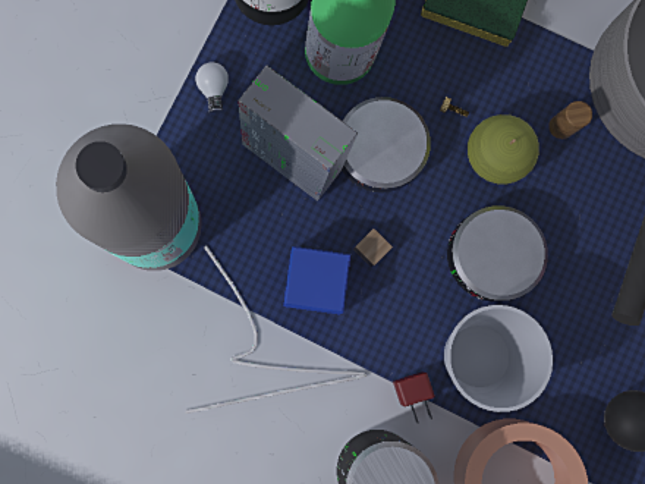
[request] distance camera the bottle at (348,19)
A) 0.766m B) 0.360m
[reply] A
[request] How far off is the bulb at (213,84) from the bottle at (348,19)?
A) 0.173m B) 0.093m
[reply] A
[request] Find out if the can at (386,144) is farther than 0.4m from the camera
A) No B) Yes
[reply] B
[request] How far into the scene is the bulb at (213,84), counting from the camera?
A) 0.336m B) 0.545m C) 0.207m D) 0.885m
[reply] D
